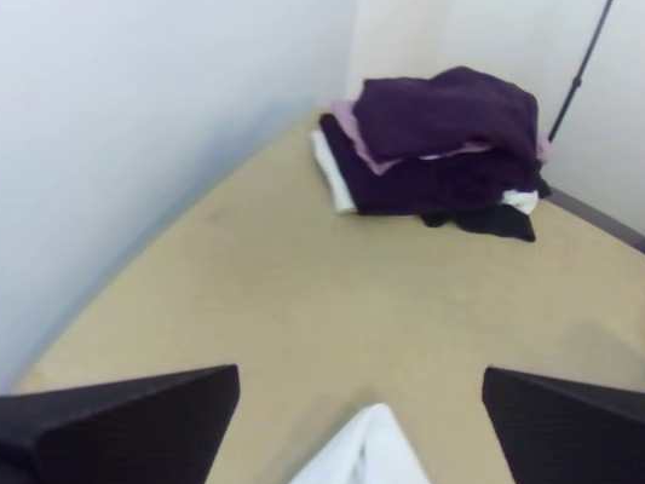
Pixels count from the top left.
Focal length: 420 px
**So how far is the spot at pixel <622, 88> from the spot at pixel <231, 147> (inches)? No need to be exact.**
approx 63 in

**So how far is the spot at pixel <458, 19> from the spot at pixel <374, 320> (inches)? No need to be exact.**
approx 64 in

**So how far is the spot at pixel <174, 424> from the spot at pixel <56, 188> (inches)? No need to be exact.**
approx 16 in

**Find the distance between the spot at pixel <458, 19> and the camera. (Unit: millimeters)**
Looks like 1549 mm.

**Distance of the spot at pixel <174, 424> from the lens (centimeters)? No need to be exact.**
The spot at pixel <174, 424> sits about 7 cm away.

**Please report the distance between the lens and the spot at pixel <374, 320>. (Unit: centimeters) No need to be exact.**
43 cm from the camera.

